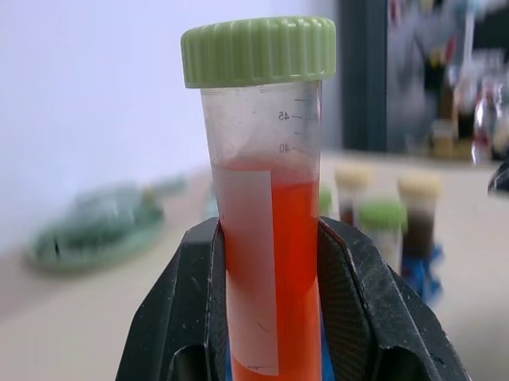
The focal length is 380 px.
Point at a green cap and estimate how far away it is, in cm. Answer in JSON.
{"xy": [279, 49], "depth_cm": 6.9}
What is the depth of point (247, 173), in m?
0.082
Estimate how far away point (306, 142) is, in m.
0.082
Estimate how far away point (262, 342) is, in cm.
9.7
